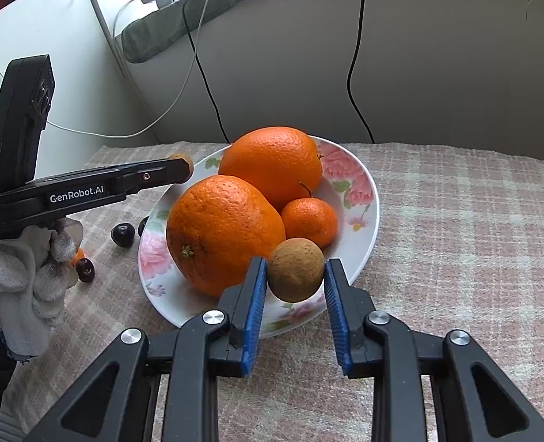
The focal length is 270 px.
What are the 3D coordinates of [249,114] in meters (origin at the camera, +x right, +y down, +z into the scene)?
(-0.038, -0.172, 0.417)

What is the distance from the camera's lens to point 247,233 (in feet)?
0.44

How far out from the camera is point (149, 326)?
7.34 inches

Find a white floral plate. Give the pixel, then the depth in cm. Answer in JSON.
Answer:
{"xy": [361, 201], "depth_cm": 17.0}

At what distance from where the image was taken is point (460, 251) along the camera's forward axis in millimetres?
152

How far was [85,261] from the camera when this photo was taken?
0.762 feet

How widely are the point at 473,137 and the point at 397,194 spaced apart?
22.2 cm

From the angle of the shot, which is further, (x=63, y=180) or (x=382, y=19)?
(x=382, y=19)

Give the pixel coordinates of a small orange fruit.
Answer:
(77, 257)

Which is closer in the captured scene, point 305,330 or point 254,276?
point 254,276

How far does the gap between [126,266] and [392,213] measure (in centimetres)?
24.2

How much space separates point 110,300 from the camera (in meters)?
0.21

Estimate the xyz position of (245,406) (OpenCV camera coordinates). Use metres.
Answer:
(-0.018, 0.110, 0.133)

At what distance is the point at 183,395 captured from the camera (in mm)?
49

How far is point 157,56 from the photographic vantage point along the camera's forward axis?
1.324ft

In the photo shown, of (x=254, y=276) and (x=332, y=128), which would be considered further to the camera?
(x=332, y=128)

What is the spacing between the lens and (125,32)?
0.38m

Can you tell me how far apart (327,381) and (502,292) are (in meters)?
0.12

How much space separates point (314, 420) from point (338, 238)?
0.11 meters

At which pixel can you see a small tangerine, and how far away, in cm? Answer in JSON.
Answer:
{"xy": [310, 221], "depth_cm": 15.9}
